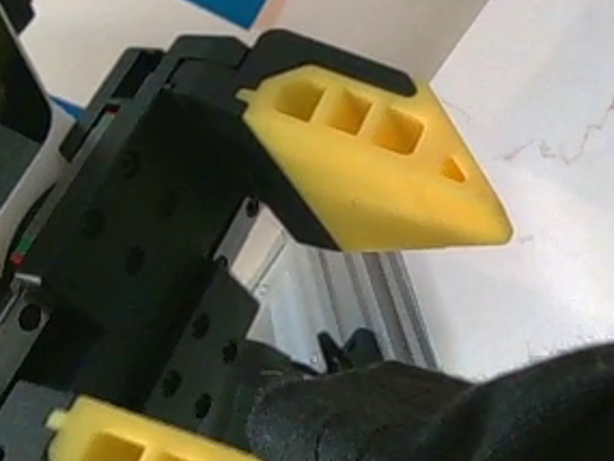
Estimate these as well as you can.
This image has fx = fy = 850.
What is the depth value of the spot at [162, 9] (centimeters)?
It's roughly 68.3 cm from the lens.

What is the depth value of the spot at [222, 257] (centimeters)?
It's roughly 22.5 cm from the lens.

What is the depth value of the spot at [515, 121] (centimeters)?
It's roughly 54.6 cm from the lens.

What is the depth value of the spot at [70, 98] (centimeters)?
It's roughly 71.6 cm from the lens.

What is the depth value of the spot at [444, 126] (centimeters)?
It's roughly 18.5 cm from the lens.

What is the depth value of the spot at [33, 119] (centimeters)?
It's roughly 17.8 cm from the lens.

